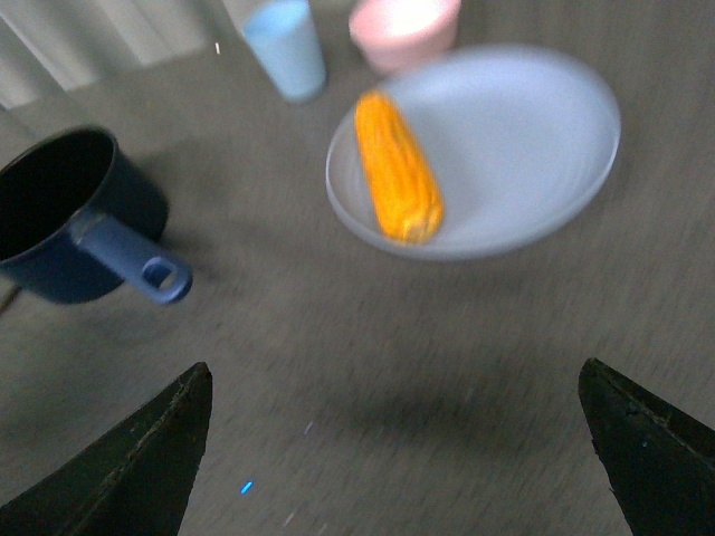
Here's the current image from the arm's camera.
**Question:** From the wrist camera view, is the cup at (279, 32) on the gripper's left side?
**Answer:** yes

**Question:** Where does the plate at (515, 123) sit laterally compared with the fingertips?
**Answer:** right: 12.0 centimeters

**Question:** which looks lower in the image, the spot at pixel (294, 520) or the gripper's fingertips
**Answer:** the spot at pixel (294, 520)

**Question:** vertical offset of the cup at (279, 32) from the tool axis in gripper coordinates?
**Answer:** up: 5.7 centimeters

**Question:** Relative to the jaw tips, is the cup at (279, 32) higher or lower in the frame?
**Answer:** higher

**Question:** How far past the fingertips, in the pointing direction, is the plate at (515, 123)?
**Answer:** about 30.0 centimeters

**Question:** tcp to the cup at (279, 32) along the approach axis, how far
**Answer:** about 40.8 centimeters

